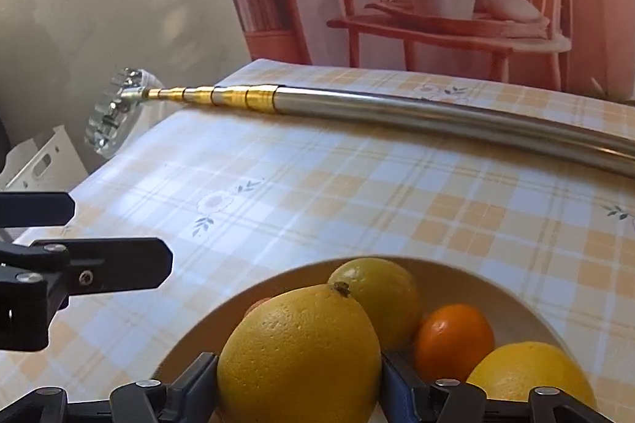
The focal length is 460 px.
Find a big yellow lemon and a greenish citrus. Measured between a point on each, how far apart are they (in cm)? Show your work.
Big yellow lemon: pixel (298, 379), depth ≈ 11.2 cm
Greenish citrus: pixel (378, 293), depth ≈ 19.2 cm
Difference across the image ≈ 3.7 cm
Depth difference = 19.2 - 11.2 = 8.0 cm
Distance = √(difference across the image² + depth difference²) = √(3.7² + 8.0²) = 8.8 cm
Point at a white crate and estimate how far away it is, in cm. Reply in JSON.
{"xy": [38, 170], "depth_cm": 103.8}
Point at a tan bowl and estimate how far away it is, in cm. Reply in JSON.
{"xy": [522, 311], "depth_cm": 18.5}
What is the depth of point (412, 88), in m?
0.436
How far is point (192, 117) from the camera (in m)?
0.506
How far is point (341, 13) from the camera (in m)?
0.794
